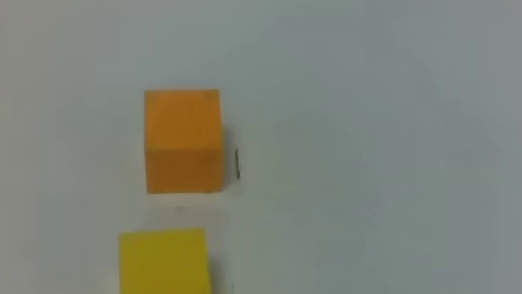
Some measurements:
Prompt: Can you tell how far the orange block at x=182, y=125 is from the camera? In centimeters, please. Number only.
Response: 39.9

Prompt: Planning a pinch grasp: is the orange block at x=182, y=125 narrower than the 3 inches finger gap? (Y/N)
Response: Y.

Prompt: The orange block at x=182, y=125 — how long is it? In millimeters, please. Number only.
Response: 53

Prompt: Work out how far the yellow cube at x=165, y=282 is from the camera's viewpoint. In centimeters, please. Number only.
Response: 34.8

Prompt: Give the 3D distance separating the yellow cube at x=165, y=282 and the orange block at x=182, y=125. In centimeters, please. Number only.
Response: 8.8

